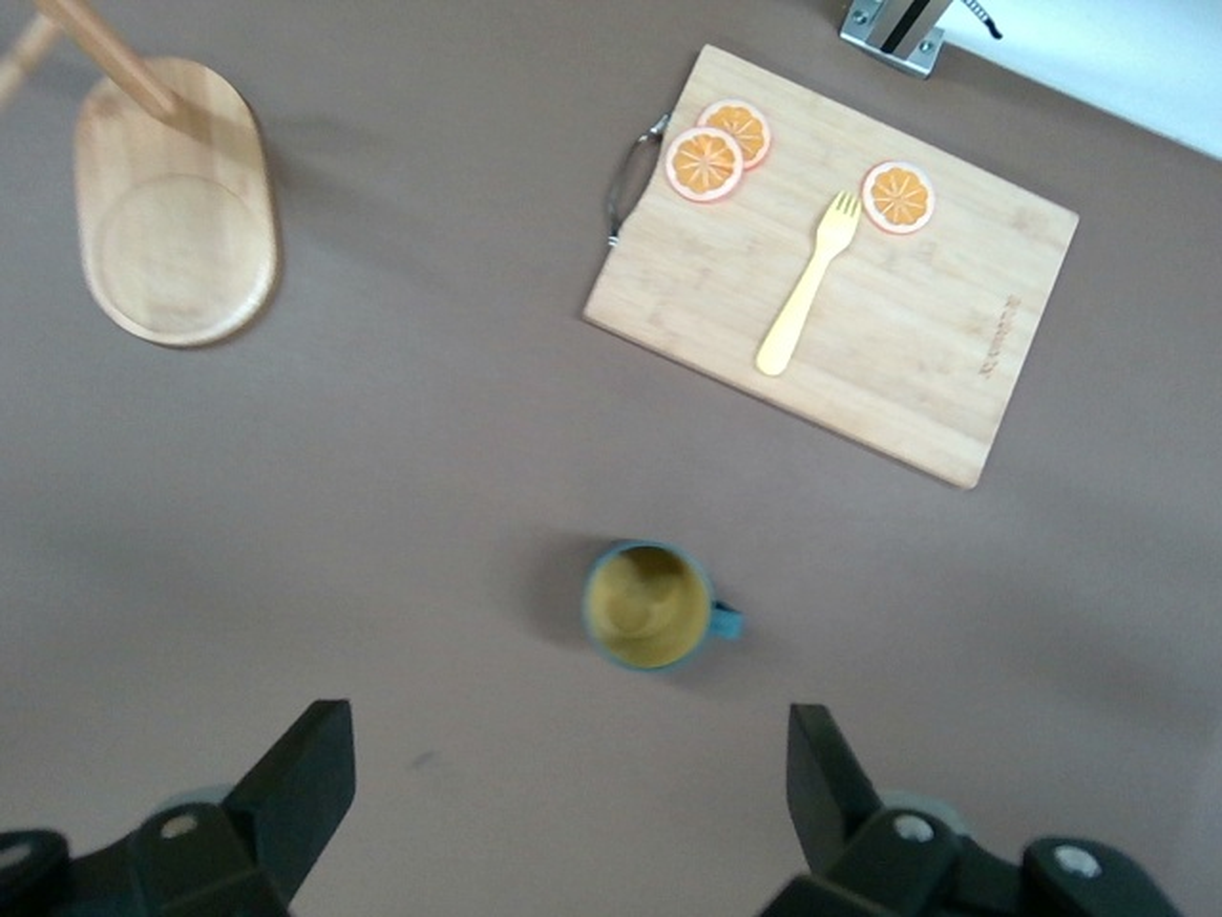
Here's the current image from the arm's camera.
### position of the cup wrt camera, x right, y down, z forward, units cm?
[2.6, 10.7, 55.3]

